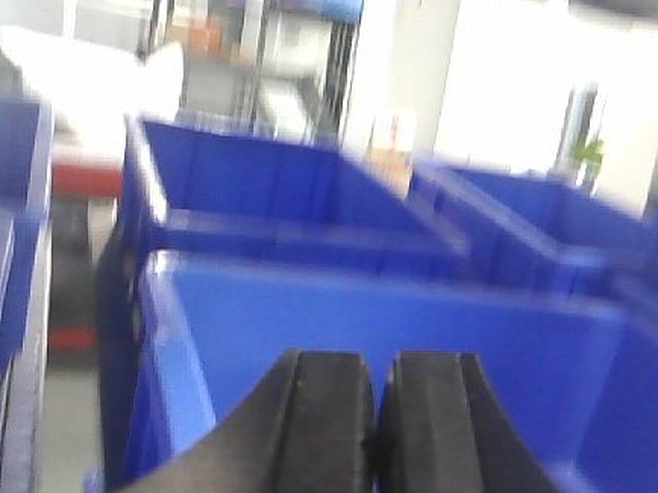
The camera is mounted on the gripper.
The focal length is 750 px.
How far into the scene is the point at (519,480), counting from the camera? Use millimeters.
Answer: 86 mm
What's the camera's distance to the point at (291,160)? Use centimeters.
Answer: 116.4 cm
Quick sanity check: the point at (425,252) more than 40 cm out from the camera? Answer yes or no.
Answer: yes
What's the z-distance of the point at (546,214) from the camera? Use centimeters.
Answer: 126.1 cm
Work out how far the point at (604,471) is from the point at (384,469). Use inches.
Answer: 26.7 in
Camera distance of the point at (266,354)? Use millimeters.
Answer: 603 mm
